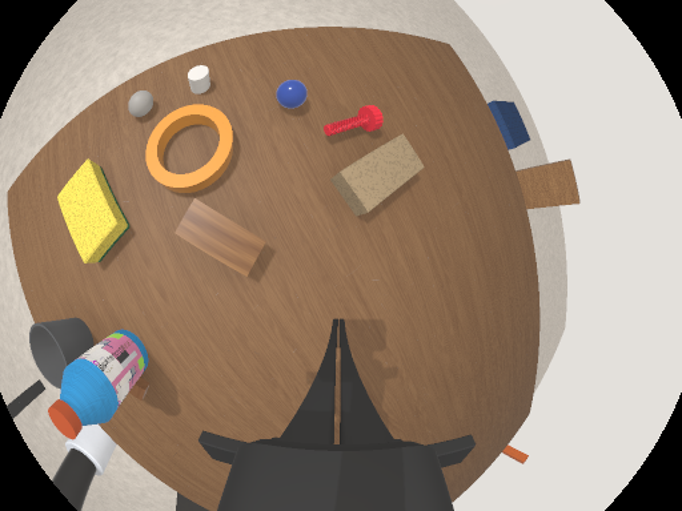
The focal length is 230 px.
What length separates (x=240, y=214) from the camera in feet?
0.782

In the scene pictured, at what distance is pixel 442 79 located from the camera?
379 mm

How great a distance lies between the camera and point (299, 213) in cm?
26.5

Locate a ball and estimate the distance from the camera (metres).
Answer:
[292, 93], 0.221 metres

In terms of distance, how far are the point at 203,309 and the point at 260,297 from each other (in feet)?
0.231

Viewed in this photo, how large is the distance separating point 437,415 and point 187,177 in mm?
600

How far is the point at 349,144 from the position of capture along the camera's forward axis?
0.949 ft

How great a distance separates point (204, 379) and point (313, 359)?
146 millimetres

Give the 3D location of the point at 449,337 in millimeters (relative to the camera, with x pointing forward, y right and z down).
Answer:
(374, 202, 153)

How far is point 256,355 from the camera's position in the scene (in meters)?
0.246

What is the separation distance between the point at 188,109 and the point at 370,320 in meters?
0.358

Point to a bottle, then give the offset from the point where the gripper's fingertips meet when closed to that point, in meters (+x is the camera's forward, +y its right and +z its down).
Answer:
[123, 370], offset (-0.034, -0.210, 0.064)

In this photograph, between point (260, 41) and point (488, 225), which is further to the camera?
point (488, 225)

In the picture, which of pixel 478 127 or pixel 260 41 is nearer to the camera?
pixel 260 41

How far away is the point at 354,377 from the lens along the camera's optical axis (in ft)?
0.328

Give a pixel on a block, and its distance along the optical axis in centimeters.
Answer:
(220, 237), 20.1 centimeters

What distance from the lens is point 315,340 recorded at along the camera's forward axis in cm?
27.5

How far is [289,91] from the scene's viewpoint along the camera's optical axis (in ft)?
0.716

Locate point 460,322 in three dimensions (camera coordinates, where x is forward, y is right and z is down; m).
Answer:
(0.385, 0.229, 0.129)

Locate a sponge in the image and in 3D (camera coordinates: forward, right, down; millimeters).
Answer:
(97, 213), at (139, -257, -44)

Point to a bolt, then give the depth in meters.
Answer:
(366, 119), 0.271 meters

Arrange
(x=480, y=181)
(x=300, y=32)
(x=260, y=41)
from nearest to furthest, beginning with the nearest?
(x=260, y=41) < (x=300, y=32) < (x=480, y=181)

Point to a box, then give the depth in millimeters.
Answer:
(377, 174), 268 millimeters
